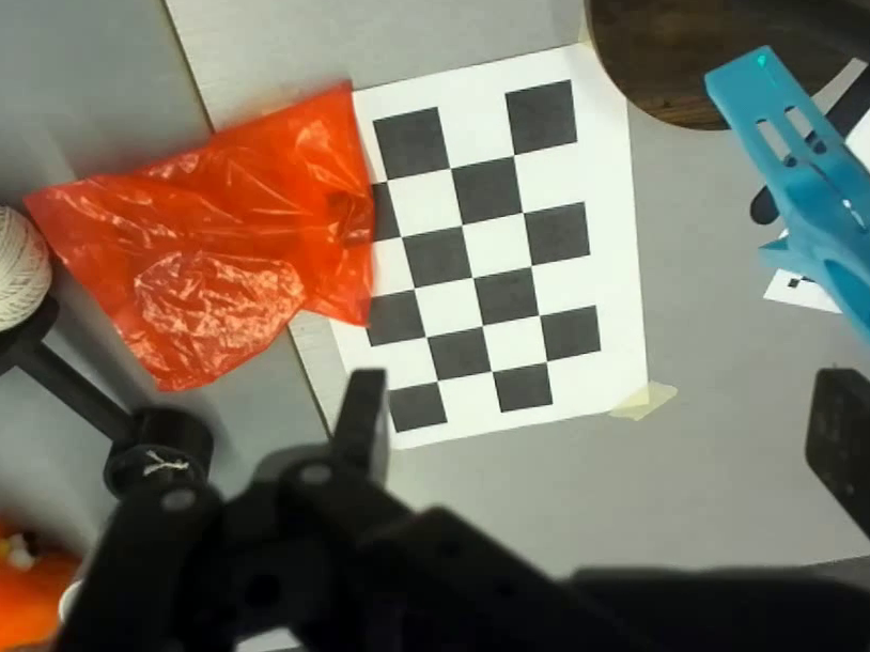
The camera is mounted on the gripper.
Question: Let me know the depth of the checkerboard sheet. In mm, please.
Answer: approx. 522 millimetres

Question: Could a parallel gripper set to 100 millimetres close around the orange plastic bag?
Answer: no

Question: Estimate depth: the orange plastic bag. In mm, please.
Answer: approx. 481 millimetres

Question: I need the actual distance from the checkerboard sheet seen at (494, 260) to the orange plastic bag seen at (229, 239), not the on-screen one. In mm, please.
Answer: approx. 171 millimetres

